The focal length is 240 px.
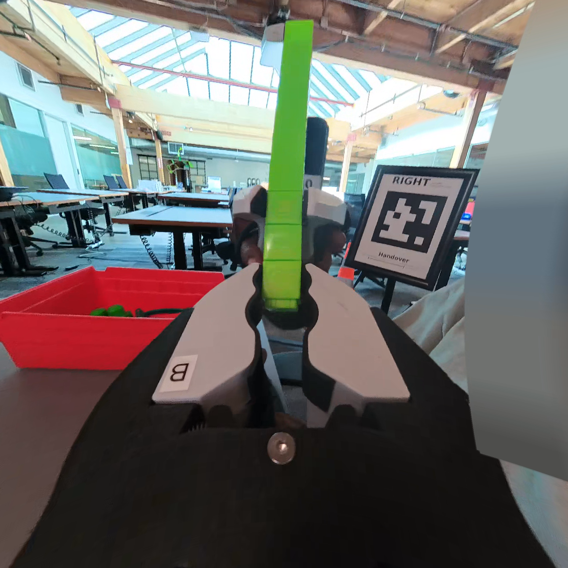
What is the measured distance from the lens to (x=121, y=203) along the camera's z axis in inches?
178.85

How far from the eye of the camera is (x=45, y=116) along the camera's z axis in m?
4.942

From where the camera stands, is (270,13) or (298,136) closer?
(298,136)

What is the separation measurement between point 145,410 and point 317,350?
0.162ft

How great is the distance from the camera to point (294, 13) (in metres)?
3.059

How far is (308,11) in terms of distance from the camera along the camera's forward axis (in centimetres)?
307.7

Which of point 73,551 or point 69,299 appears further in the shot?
point 69,299

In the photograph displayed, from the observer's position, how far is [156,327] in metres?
0.331

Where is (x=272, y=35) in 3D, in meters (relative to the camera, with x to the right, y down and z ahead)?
(-0.139, -2.880, 2.761)

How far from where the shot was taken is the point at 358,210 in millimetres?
2483

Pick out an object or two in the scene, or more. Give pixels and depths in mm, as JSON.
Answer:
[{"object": "grey table", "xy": [46, 415], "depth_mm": 292}, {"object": "red bin", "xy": [61, 332], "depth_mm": 329}, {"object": "framed marker sign", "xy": [408, 221], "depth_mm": 651}]

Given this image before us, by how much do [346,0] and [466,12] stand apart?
1.676 m

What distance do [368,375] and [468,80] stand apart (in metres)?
5.796

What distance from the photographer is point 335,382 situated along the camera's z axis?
66 millimetres

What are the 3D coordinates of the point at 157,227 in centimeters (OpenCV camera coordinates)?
(-86.1, -38.9, 162.7)

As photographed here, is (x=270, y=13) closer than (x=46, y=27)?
Yes

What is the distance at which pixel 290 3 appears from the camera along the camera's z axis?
299.8 cm

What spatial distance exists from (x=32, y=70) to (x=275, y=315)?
25.377 ft
